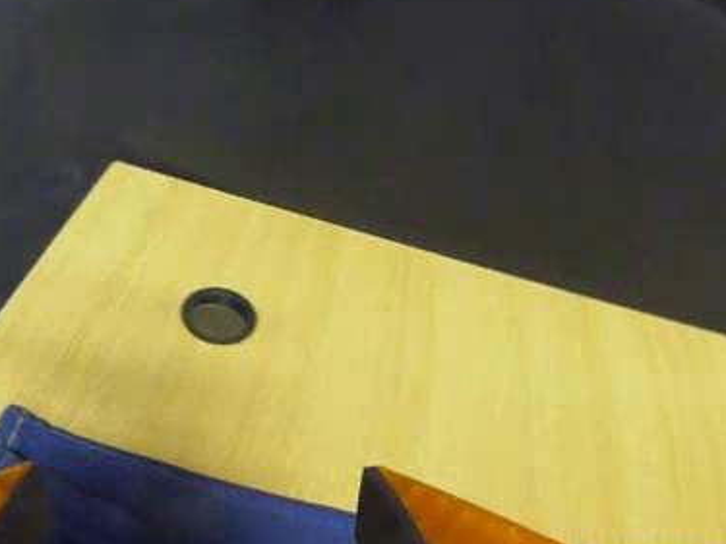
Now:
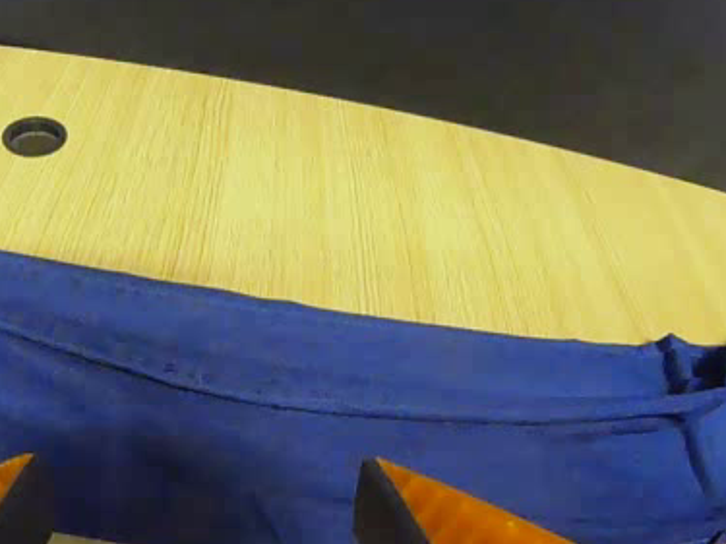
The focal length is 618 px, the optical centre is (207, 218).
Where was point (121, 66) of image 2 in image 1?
[310, 225]
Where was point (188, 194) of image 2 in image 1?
[388, 408]
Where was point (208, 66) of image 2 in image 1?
[414, 238]
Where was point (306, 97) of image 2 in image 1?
[513, 282]
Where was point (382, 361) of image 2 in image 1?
out of view
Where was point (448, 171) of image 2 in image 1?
[649, 381]
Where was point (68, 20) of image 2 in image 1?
[261, 162]
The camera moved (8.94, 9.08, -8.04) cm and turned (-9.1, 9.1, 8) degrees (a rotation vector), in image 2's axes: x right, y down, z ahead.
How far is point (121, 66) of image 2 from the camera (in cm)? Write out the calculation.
Same point in image 1: (310, 225)
Lens distortion: too large to triangulate
Estimated depth ≈ 62.9 cm
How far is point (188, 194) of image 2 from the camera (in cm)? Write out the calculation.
Same point in image 1: (388, 408)
Lens distortion: too large to triangulate
Estimated depth ≈ 50.7 cm
